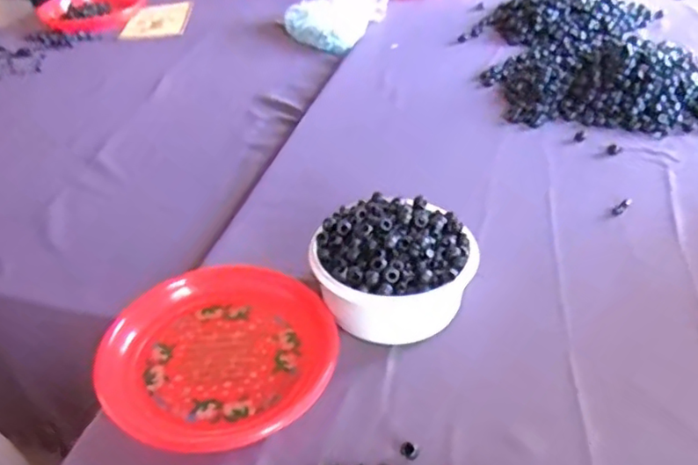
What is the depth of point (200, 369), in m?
0.568
